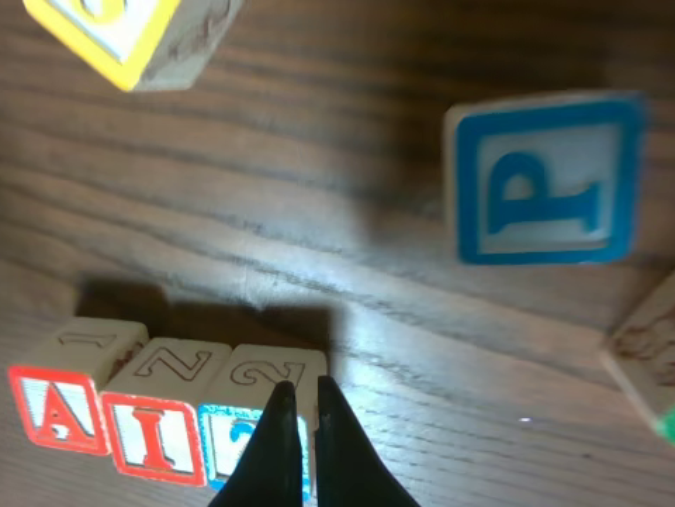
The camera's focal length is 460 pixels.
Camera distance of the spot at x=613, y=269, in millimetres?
roughly 120 mm
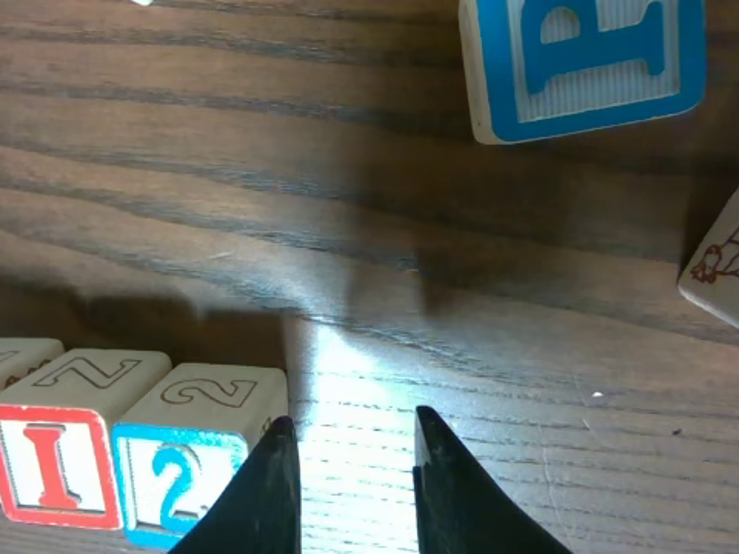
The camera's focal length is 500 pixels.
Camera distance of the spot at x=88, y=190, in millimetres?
roughly 117 mm
